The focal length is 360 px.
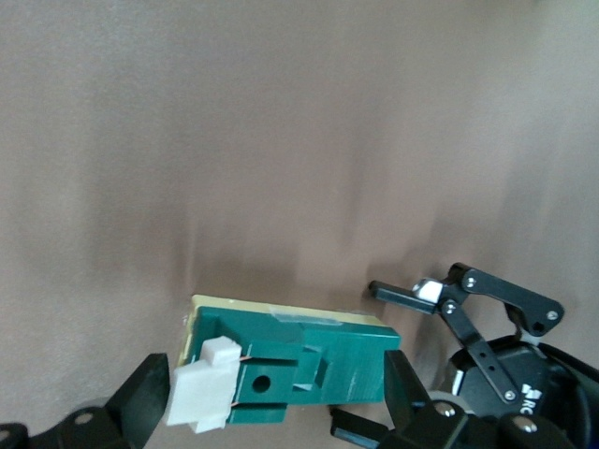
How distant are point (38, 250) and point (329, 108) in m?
0.159

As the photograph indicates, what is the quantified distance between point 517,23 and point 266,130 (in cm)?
19.3

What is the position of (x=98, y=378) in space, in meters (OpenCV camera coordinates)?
(-0.102, 0.076, 0.180)

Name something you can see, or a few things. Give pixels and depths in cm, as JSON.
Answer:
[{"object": "load switch", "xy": [299, 375], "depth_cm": 18.3}, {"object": "white lever", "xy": [201, 387], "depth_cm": 14.6}]

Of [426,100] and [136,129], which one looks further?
[426,100]

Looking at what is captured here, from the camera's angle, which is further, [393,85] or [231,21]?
[393,85]

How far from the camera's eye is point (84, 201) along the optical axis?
16.4 cm

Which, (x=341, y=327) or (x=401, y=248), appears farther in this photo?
(x=401, y=248)

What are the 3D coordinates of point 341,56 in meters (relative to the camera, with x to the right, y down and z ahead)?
(0.022, -0.094, 0.199)

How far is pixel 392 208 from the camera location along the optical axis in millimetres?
230

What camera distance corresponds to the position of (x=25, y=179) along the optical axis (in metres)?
0.154

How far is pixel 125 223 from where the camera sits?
6.78 inches

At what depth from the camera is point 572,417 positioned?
19.1 cm

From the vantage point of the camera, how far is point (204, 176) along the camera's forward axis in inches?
7.18

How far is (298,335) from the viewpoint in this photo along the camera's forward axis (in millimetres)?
176

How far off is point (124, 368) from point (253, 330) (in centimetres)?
7.4

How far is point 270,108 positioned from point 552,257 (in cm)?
26.8

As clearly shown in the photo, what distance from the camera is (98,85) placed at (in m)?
0.158
